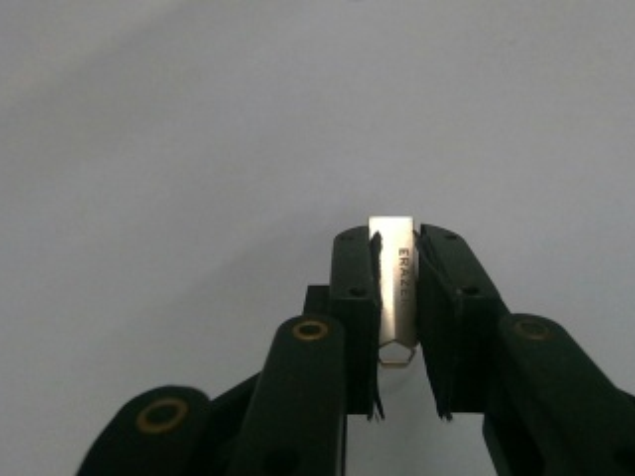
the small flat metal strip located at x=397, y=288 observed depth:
9.2 centimetres
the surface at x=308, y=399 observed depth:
5.6 centimetres
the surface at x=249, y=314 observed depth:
12.8 centimetres
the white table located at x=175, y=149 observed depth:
14.6 centimetres
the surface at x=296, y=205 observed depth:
13.9 centimetres
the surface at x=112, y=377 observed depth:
12.3 centimetres
